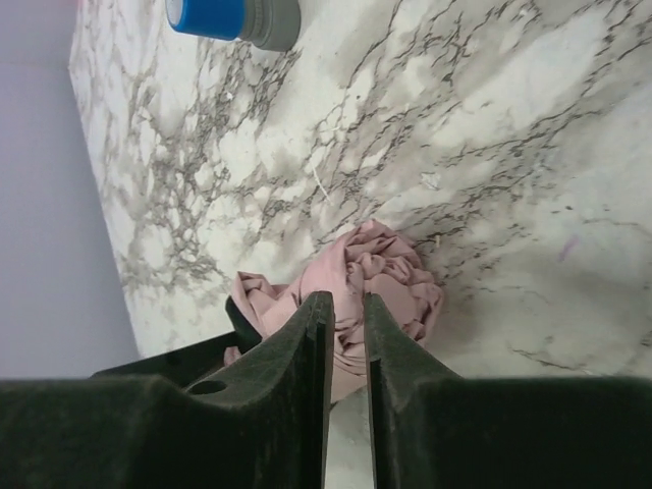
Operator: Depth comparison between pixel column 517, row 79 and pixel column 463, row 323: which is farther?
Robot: Pixel column 463, row 323
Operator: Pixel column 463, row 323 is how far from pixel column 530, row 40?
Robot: 11.5 cm
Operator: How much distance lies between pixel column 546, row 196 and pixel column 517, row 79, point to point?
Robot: 4.3 cm
